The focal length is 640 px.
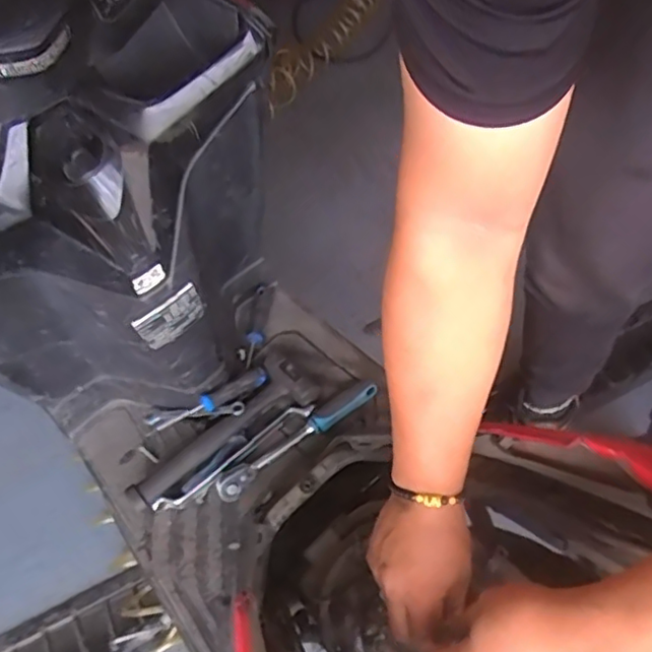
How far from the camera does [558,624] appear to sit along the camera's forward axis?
15.47 inches

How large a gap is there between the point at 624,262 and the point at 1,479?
3.719 feet

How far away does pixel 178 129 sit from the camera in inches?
23.15

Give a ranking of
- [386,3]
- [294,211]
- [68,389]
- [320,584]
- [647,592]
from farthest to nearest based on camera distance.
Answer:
[386,3] → [294,211] → [68,389] → [320,584] → [647,592]

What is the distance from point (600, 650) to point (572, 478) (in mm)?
182

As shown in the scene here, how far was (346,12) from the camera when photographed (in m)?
1.66

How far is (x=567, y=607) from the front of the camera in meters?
0.39

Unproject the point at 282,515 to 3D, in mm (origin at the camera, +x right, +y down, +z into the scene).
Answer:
(-46, 204, 683)

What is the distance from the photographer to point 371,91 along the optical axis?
1.53 meters

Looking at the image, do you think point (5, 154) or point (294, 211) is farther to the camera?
point (294, 211)

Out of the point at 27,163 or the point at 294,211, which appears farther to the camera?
the point at 294,211

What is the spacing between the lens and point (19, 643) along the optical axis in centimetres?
103.8

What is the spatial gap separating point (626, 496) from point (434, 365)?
0.644ft

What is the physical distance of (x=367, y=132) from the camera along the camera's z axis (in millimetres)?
1500

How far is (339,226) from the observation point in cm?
143.3

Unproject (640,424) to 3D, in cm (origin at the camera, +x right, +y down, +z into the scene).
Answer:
(57.7, 18.0, 116.7)

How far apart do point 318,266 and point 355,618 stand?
35.22 inches

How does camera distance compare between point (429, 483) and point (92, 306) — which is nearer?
point (429, 483)

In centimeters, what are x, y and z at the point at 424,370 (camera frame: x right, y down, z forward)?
(7.3, 3.3, 47.5)

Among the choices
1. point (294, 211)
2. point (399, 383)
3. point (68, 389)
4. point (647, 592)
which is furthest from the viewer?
point (294, 211)

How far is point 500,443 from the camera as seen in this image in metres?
0.58

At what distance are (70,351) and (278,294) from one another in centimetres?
32.2

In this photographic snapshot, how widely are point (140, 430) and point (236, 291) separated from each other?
0.804 feet
